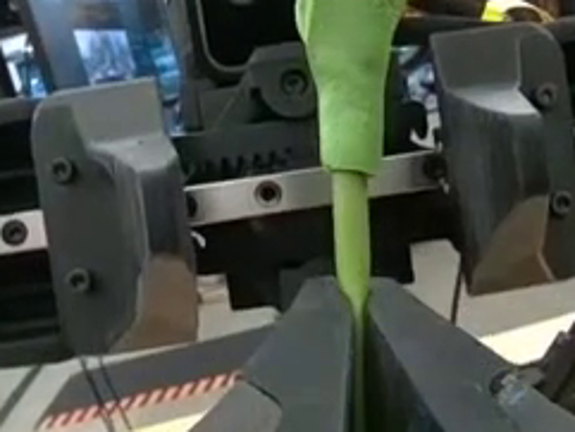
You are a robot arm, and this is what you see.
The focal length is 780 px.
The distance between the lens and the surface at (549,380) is 0.58 meters.
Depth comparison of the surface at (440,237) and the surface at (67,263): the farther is the surface at (440,237).
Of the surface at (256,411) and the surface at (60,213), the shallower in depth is the surface at (256,411).
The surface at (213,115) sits 0.20 meters from the camera.
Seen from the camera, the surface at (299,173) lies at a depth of 0.18 meters.
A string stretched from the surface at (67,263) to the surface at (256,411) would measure 0.10 meters.
